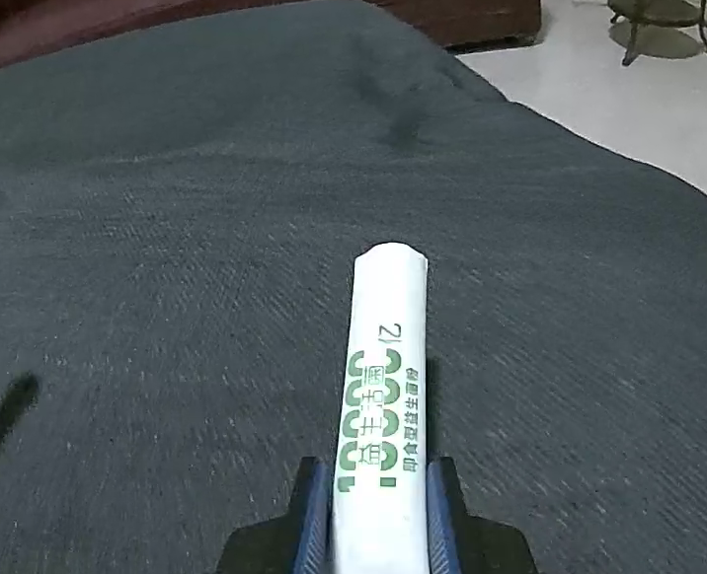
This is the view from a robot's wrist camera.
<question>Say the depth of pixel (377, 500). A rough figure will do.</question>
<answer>11 cm</answer>
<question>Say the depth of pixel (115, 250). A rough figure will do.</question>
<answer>23 cm</answer>
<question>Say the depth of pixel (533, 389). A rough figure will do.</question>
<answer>15 cm</answer>
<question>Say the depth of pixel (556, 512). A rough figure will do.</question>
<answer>13 cm</answer>
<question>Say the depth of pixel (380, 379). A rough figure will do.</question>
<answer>13 cm</answer>
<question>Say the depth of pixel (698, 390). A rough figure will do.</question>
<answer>14 cm</answer>
